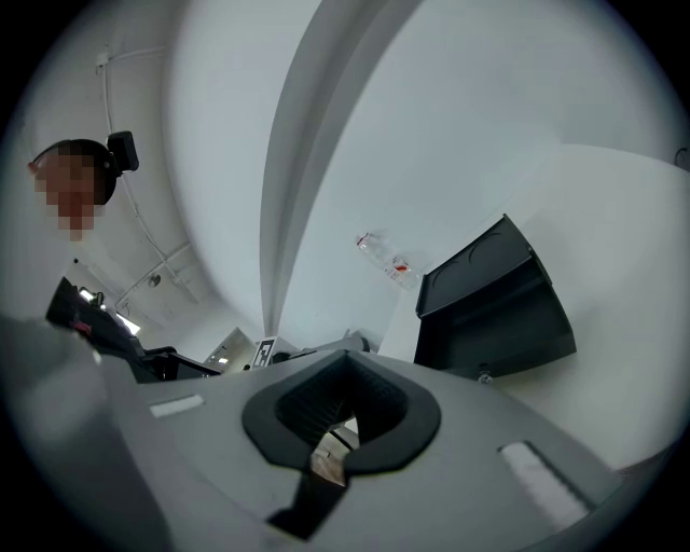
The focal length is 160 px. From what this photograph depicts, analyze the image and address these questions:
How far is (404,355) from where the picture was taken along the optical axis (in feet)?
1.257

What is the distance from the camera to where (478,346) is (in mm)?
214

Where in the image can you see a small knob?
[485, 377]

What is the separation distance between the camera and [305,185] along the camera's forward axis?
63.5cm

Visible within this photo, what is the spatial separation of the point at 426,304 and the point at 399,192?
37.6 cm

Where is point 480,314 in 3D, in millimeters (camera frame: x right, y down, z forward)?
(243, 74, 245)

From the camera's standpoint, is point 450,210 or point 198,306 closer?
point 450,210

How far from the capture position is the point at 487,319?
8.95 inches

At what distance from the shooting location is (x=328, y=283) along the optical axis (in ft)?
3.236

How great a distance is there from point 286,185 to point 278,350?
68.9 centimetres

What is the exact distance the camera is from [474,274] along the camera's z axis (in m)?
0.245

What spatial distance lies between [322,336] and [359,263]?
1.150 meters

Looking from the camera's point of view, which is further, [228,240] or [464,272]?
[228,240]

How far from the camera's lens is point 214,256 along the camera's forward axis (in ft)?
4.658

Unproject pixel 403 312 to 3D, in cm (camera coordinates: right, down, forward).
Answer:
(20.7, 14.0, 56.9)

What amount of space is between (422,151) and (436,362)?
0.546 m

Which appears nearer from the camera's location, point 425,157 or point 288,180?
point 425,157

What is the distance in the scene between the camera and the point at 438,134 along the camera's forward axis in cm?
33.4
